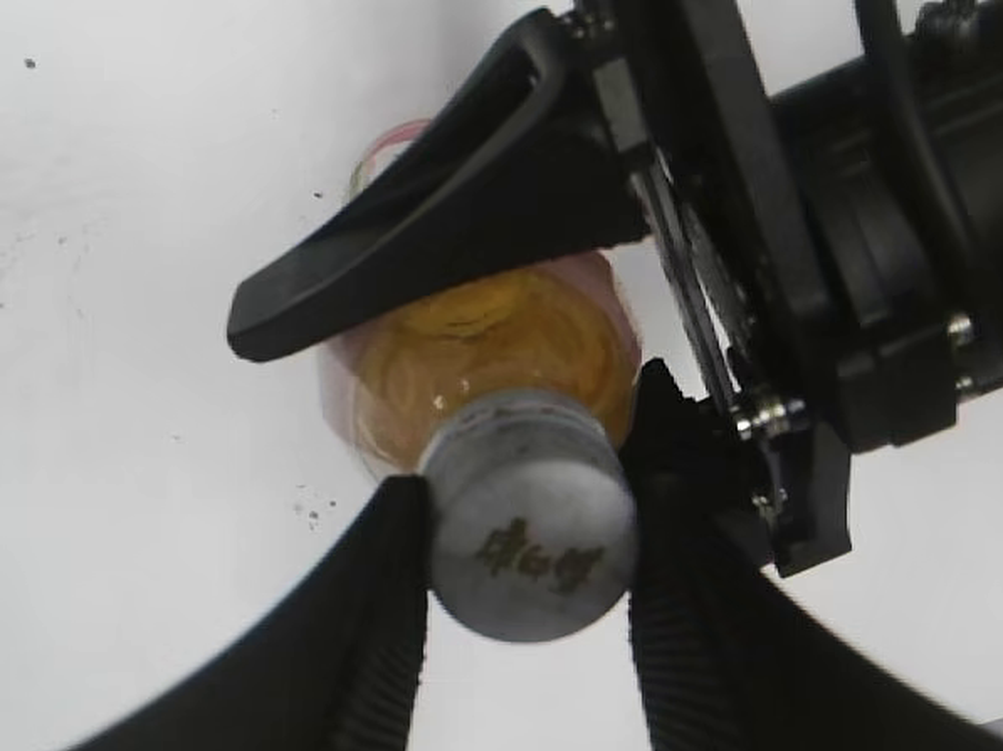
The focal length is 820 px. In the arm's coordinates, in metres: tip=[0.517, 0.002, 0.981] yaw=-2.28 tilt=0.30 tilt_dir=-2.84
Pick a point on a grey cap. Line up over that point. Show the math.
Grey cap: pixel (530, 538)
Going straight down, the gripper lands at: (533, 545)
Offset right in the picture ≈ -0.003 m
Offset up in the picture ≈ 0.011 m
Picture right, in the arm's axes = (cos(yaw), sin(yaw)) = (cos(-2.28), sin(-2.28)) = (-0.651, -0.759)
Picture up, in the arm's axes = (-sin(yaw), cos(yaw)) = (0.759, -0.651)
Move = offset right × picture right + offset up × picture up = -0.003 × (-0.651, -0.759) + 0.011 × (0.759, -0.651) = (0.010, -0.005) m
Target = tip + move = (0.517, 0.002) + (0.010, -0.005) = (0.527, -0.003) m
Distance to move = √(0.010² + (-0.005)²) = 0.011 m
Lined up before moving (within 0.02 m)? 0.011 < 0.02, so yes
